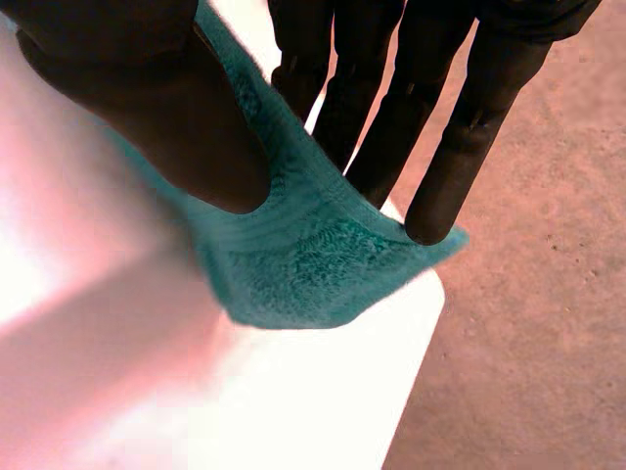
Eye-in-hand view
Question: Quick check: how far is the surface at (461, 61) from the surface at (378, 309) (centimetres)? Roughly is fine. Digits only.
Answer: 43

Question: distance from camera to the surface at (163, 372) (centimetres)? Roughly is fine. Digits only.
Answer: 31

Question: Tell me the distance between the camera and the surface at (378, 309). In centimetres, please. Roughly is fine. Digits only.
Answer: 56

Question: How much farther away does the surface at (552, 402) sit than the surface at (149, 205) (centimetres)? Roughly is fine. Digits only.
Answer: 40

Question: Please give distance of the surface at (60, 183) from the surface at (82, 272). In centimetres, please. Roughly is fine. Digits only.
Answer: 8

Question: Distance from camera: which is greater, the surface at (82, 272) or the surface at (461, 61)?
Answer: surface at (461, 61)

